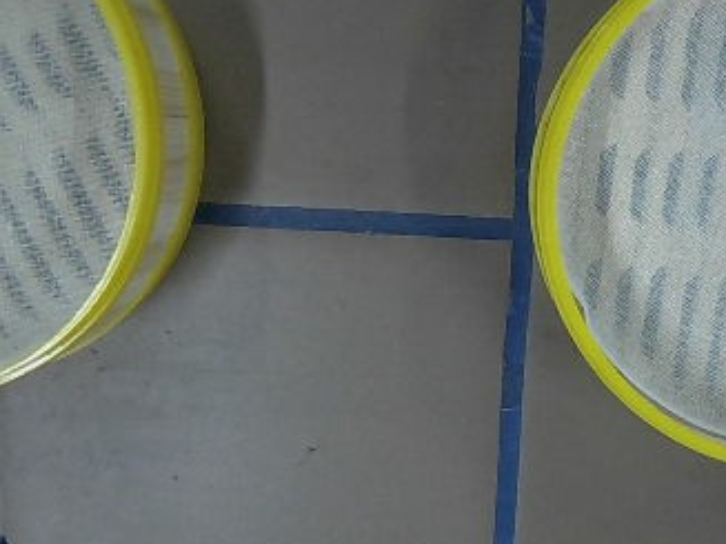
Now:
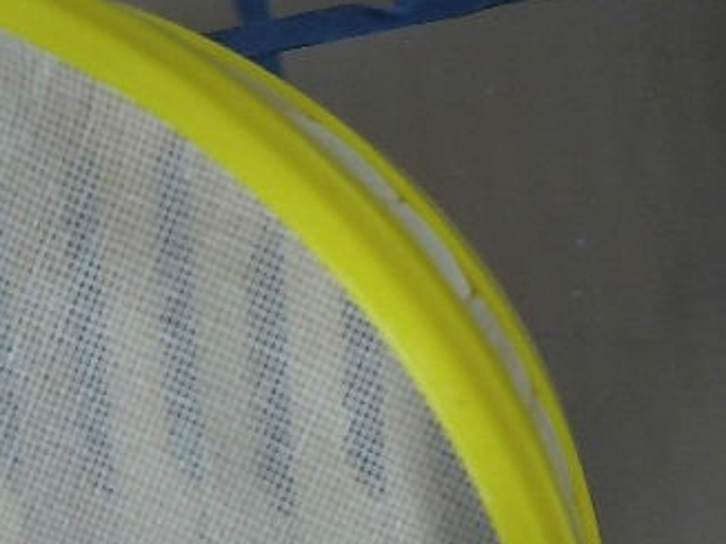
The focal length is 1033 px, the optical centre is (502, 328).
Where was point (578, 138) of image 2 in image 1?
out of view
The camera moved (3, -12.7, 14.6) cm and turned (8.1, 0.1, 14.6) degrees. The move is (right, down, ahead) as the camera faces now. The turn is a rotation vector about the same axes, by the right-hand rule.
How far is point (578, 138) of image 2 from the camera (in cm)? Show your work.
Same point in image 1: out of view, so can't triangulate
Depth ≈ 31.2 cm
